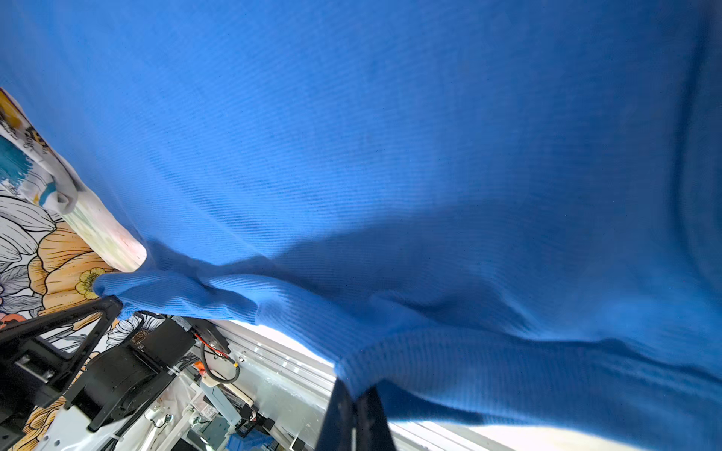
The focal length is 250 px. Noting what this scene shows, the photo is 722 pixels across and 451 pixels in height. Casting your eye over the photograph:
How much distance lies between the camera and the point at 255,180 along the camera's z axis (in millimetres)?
96

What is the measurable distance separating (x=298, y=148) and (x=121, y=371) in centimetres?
44.7

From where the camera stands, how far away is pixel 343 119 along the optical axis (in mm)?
70

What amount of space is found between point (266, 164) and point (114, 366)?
0.44m

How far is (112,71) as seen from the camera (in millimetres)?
111

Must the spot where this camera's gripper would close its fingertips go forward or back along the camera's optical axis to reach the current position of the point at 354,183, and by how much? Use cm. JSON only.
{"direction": "back", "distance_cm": 1.7}

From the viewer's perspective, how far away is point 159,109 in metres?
0.11

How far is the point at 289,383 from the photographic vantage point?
344 millimetres

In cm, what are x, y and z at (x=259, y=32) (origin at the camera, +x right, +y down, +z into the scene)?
(-2.6, -5.2, 6.8)

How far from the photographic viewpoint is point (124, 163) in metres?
0.16

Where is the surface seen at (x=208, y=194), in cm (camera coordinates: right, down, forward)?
(-7.1, -1.9, 12.2)

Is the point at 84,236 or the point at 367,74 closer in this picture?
the point at 367,74

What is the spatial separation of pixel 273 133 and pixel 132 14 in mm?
64

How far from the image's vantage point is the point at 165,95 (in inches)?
3.96

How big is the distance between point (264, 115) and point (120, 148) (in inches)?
5.12

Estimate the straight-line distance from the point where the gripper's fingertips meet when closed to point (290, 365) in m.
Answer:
0.24

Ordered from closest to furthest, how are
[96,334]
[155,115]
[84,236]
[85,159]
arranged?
1. [155,115]
2. [85,159]
3. [96,334]
4. [84,236]

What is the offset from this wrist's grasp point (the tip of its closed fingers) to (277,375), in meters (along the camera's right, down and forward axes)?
(-0.107, 0.129, 0.258)

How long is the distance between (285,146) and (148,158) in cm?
10.6

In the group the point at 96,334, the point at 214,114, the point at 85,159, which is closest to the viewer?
the point at 214,114

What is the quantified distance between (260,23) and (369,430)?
102 mm

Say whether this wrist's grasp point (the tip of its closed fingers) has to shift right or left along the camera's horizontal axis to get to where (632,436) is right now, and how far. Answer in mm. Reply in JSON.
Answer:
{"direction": "right", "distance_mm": 98}

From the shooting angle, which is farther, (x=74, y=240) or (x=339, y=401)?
(x=74, y=240)

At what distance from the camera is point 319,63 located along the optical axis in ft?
0.21

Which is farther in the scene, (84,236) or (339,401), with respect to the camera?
(84,236)

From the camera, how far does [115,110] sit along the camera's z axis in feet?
0.42

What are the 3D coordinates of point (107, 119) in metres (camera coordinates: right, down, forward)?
(-0.136, -0.061, 0.138)
